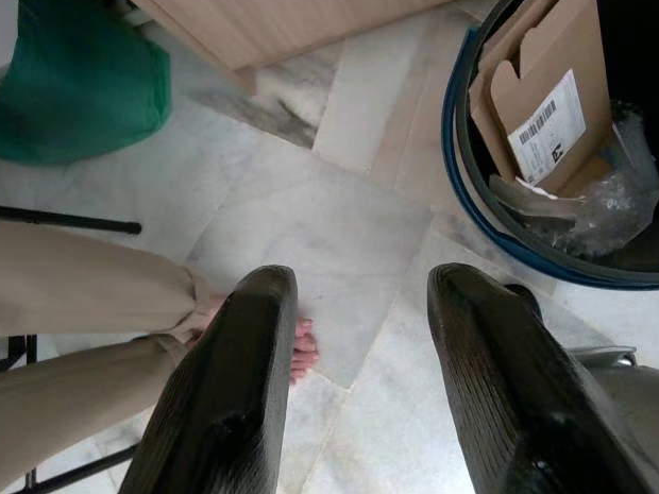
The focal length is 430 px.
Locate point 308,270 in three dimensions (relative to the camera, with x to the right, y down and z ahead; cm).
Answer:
(-3.4, 3.7, 69.1)

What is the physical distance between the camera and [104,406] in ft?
1.664

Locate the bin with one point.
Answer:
[461,154]

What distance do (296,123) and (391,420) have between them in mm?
490

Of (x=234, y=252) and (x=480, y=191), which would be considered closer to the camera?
(x=480, y=191)

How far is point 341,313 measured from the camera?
2.198 ft

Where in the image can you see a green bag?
[74,80]

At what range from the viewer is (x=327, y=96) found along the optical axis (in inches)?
27.61

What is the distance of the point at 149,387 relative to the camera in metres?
0.572

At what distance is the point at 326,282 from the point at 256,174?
221mm

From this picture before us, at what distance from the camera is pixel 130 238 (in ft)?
2.753

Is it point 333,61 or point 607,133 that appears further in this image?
point 333,61

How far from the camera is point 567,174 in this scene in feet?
1.711

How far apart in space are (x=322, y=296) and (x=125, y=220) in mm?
430

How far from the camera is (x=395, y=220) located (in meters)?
0.660

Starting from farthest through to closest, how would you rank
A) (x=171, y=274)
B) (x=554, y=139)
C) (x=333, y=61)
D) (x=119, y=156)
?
(x=119, y=156)
(x=333, y=61)
(x=171, y=274)
(x=554, y=139)

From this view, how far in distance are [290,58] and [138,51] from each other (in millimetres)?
319

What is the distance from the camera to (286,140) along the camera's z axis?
28.35 inches

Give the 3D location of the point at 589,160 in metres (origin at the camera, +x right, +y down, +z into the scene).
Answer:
(0.323, -0.107, 0.532)
